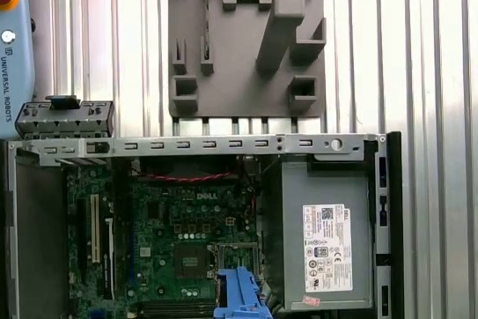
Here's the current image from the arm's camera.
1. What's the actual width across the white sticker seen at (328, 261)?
It measures about 4.2 centimetres.
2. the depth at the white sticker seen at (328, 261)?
I'd estimate 31.0 centimetres.
